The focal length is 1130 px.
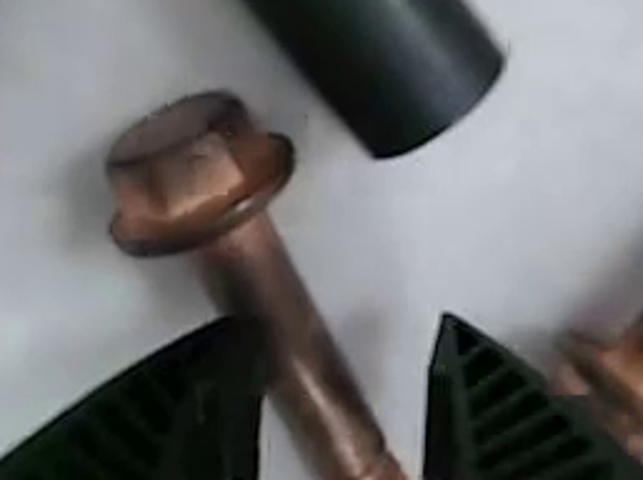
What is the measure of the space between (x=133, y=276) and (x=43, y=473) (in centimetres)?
3.0

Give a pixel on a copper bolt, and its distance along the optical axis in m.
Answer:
[261, 308], 0.124 m

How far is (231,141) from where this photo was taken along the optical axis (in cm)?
11.4

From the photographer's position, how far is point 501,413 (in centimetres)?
11.1

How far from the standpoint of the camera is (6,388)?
5.17 inches

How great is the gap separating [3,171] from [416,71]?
0.048 m

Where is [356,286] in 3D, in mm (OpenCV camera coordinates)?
(4, 5, 130)

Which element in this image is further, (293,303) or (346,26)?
(293,303)

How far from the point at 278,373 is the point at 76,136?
35 mm

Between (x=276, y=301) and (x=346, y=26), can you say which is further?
(x=276, y=301)

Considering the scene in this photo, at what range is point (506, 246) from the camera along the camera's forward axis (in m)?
0.129

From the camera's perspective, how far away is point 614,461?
4.09 inches

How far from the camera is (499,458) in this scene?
10.7 cm

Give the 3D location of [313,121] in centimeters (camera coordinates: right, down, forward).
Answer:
(-0.1, -1.3, 12.3)

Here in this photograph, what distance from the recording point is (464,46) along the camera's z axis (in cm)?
10.5

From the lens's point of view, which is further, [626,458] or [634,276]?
[634,276]

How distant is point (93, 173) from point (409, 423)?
4.8 cm

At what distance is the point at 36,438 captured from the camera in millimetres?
108
